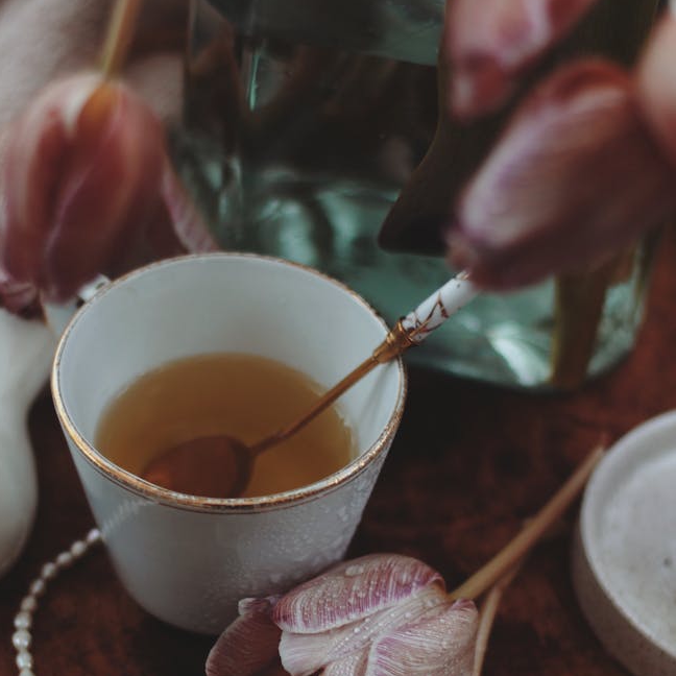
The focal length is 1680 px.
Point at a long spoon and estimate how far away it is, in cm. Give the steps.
Location: (239, 458)
Endpoints: (159, 486), (476, 289)
Apparent size = √((476 − 159)² + (486 − 289)²) = 373 px
Actual size ≈ 9.4 cm
Distance = focal length × actual size / apparent size = 1680 × 9.4 / 373 = 42.3 cm
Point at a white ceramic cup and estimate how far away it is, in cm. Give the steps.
Location: (207, 531)
Endpoints: (207, 633), (235, 256)
Apparent size = √((235 − 207)² + (633 − 256)²) = 378 px
Actual size ≈ 9.2 cm
Distance = focal length × actual size / apparent size = 1680 × 9.2 / 378 = 40.9 cm
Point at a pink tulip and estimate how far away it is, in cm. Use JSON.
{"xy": [348, 655], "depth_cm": 36.6}
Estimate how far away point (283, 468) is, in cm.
43.3
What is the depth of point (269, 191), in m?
0.485
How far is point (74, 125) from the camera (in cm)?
26.6
